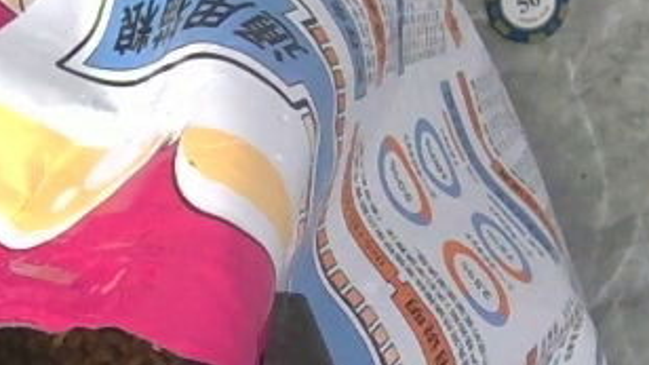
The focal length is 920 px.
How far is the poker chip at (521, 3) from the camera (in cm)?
44.9
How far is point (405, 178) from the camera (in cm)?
21.5
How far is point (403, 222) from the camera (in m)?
0.207
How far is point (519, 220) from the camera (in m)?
0.262
